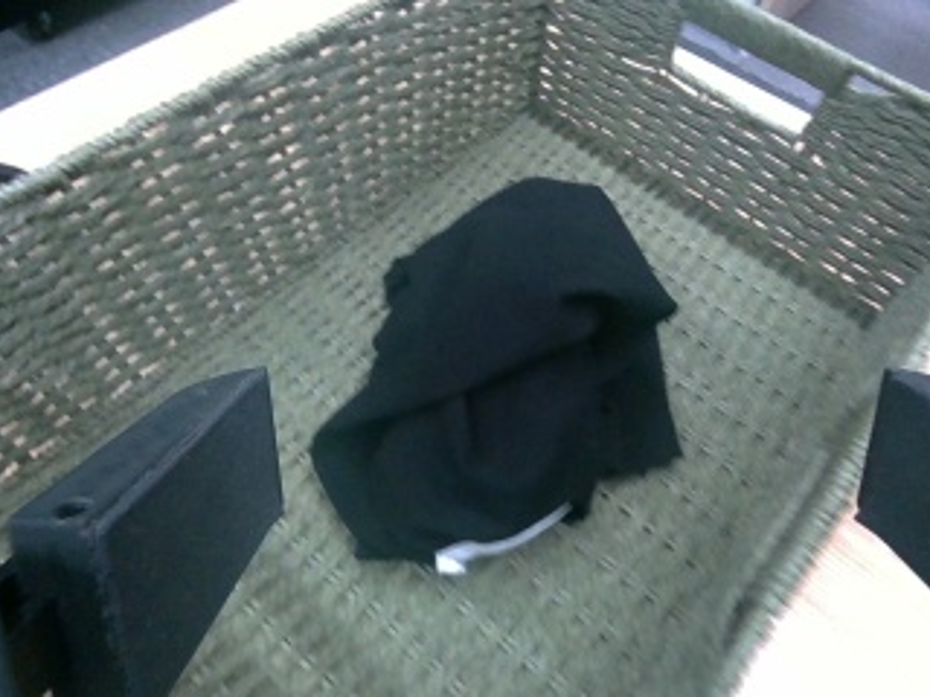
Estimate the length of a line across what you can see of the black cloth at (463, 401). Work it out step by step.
True size ≈ 15.8 cm
Opposite edges: (326, 487), (657, 281)
Size in the image = sqrt((657 - 326)^2 + (487 - 281)^2) = 390 px
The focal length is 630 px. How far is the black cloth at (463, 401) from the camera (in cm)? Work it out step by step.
Distance = focal length * true size / size in the image = 630 * 15.8 / 390 = 25.5 cm
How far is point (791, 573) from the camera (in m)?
0.162
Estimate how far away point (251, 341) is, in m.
0.312
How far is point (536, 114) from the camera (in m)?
0.414
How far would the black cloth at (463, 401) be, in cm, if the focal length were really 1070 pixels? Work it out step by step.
Distance = focal length * true size / size in the image = 1070 * 15.8 / 390 = 43.3 cm
